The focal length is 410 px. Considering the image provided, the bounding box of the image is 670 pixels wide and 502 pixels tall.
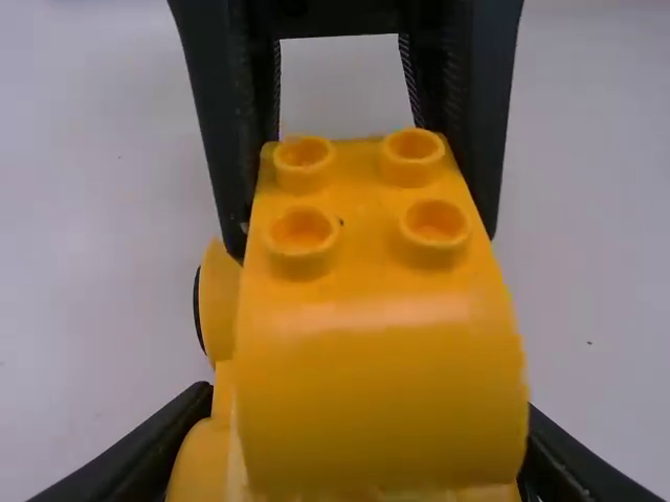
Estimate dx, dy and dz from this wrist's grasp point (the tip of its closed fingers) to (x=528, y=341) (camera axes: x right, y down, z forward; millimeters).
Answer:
(51, -10, 18)

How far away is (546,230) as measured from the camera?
0.455 feet

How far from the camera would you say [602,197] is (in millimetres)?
148

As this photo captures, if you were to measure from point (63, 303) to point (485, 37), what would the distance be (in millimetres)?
136

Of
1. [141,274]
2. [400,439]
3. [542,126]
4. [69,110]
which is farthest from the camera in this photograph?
[69,110]

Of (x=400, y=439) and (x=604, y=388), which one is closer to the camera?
(x=400, y=439)

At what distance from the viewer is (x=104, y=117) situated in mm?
196

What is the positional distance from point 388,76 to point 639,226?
0.13m

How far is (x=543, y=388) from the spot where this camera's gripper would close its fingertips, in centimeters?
5.2

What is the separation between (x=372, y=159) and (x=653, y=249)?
0.12 meters

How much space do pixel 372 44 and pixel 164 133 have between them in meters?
0.13

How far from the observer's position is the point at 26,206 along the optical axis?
15.6 centimetres

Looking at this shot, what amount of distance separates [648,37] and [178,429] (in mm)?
297

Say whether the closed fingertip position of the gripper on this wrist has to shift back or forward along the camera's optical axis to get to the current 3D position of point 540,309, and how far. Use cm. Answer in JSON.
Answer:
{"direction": "forward", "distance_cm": 2.5}

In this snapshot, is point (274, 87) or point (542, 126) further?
point (542, 126)

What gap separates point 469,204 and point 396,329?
2.2cm

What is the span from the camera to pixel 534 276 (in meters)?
0.13

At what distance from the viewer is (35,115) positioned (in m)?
0.20

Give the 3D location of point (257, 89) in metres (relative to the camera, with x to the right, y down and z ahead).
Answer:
(-0.020, -0.037, 0.092)

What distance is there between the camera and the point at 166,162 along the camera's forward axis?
0.17 metres

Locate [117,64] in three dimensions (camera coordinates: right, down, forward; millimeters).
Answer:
(-129, -109, 231)

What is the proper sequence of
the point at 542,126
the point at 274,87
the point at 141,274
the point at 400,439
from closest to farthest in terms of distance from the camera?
the point at 400,439 < the point at 274,87 < the point at 141,274 < the point at 542,126

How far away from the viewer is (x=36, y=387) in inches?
4.31

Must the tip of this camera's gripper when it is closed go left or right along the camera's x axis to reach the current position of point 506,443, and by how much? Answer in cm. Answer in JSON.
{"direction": "right", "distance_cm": 1.8}

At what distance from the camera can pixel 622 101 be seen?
18.8 centimetres

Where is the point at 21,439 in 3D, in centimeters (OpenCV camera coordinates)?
(-8.0, 4.6, 10.1)

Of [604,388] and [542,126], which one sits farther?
[542,126]
